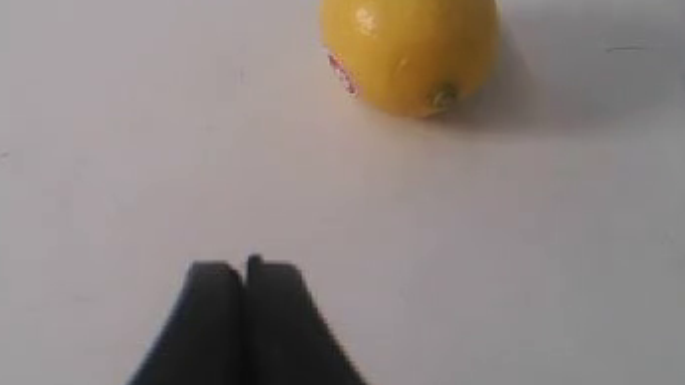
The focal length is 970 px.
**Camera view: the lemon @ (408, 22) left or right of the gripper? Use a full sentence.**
The lemon @ (408, 22) lies to the gripper's right.

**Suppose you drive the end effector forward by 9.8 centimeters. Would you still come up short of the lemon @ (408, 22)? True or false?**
true

